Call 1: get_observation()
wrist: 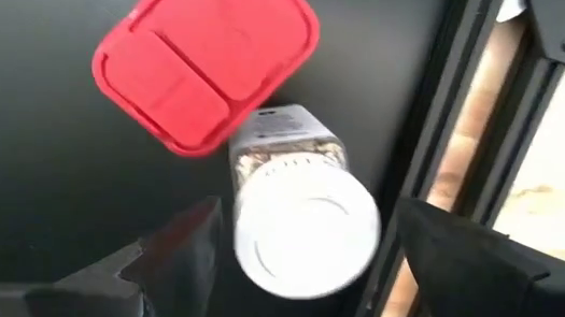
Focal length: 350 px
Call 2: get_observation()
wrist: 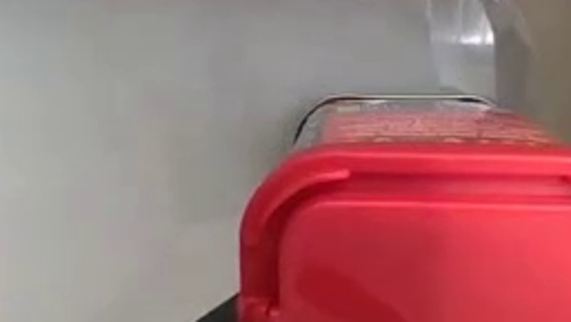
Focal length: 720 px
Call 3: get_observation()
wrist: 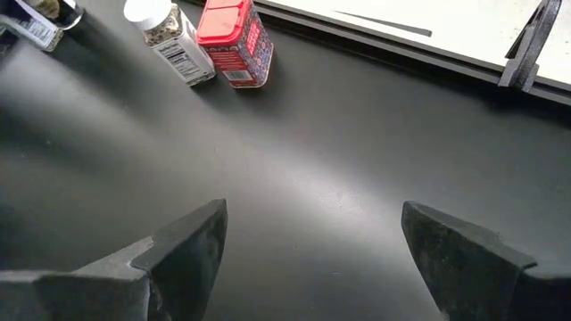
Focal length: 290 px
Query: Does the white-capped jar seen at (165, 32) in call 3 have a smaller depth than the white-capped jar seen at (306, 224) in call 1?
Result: no
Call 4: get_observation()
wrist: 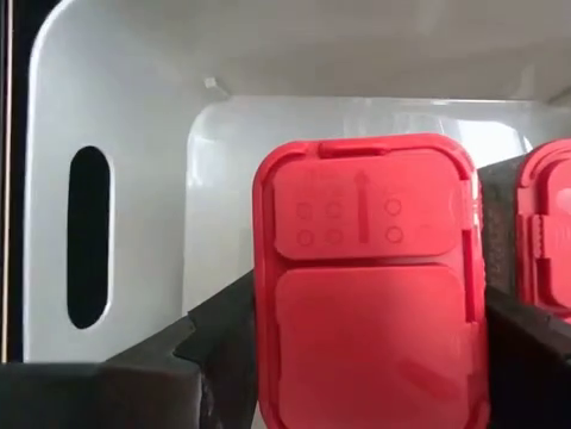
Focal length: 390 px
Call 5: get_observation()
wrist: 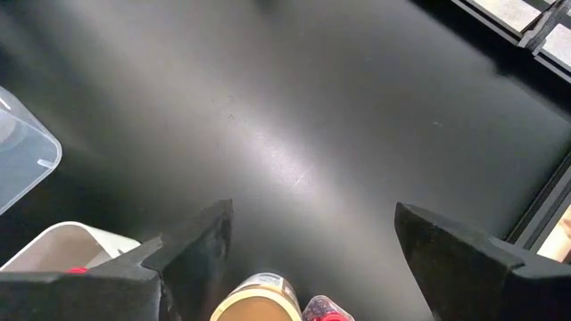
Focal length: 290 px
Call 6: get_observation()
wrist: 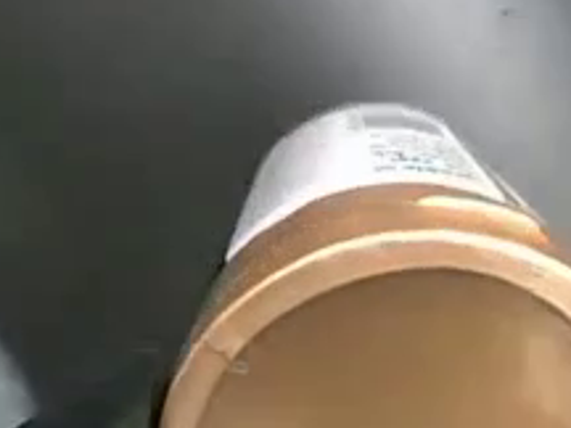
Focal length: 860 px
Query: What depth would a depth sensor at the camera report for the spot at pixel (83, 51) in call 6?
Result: 257 mm
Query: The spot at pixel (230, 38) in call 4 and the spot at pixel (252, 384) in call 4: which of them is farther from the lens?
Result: the spot at pixel (230, 38) in call 4
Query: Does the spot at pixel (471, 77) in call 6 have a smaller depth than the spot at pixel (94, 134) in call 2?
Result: no
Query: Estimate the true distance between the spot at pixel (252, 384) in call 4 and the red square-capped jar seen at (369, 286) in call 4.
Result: 36 mm
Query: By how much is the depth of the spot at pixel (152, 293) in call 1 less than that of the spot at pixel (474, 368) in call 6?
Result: 30 mm
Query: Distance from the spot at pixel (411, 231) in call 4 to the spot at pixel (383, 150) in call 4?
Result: 17 mm
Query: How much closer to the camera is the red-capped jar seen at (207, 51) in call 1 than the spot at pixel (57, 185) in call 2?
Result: 78 mm
